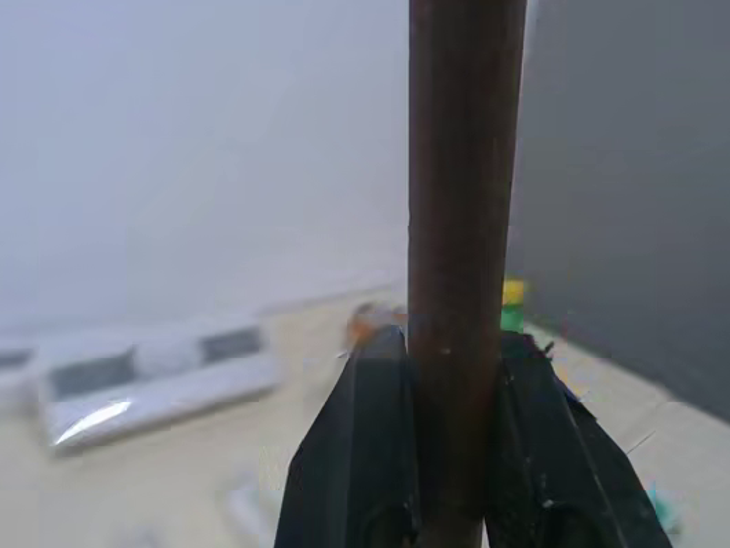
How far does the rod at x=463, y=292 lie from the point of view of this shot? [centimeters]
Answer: 6.9 centimeters
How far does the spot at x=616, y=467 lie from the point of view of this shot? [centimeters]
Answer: 6.2 centimeters
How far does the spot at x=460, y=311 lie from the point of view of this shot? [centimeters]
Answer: 7.0 centimeters
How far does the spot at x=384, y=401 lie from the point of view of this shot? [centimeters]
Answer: 7.0 centimeters
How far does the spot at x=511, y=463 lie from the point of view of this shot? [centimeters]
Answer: 6.5 centimeters
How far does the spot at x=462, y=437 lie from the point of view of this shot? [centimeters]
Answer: 7.4 centimeters
